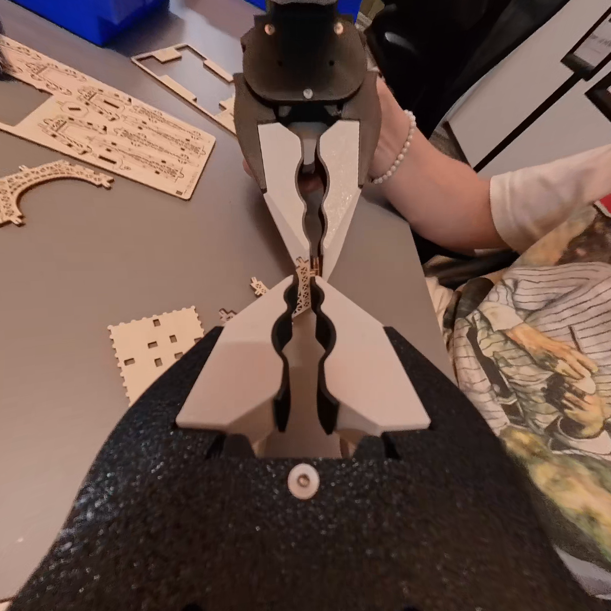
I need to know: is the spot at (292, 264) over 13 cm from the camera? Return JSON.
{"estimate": true}

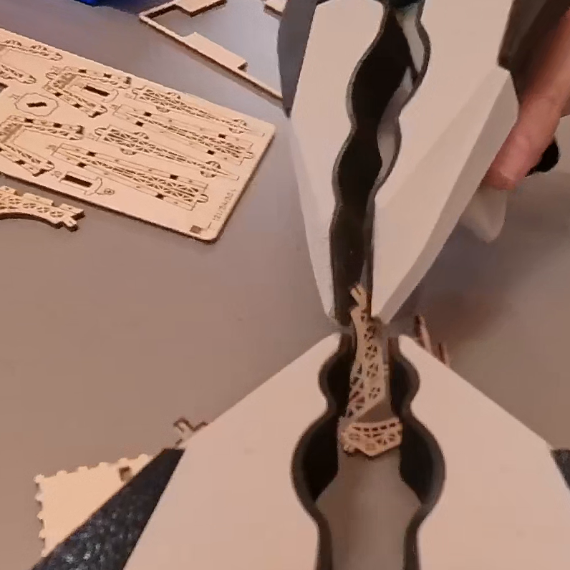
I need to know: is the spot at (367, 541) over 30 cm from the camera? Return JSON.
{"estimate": false}

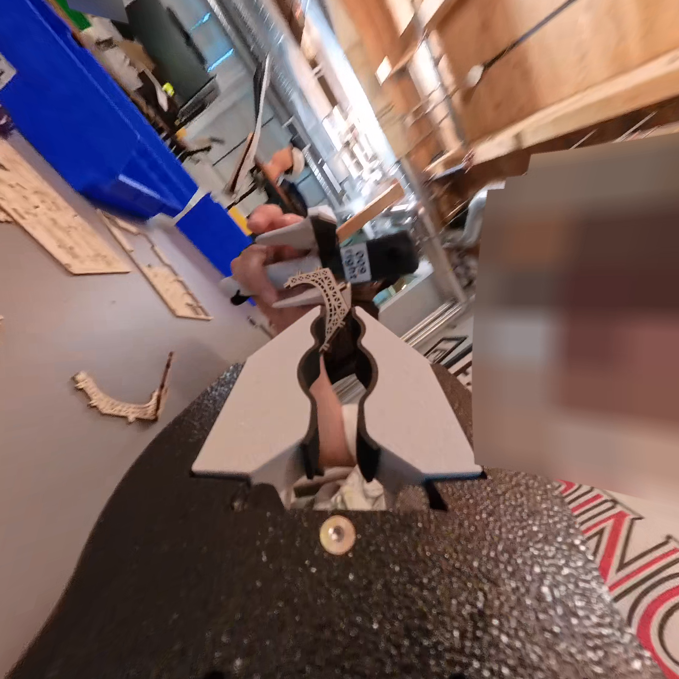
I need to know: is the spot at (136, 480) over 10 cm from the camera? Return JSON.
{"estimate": false}

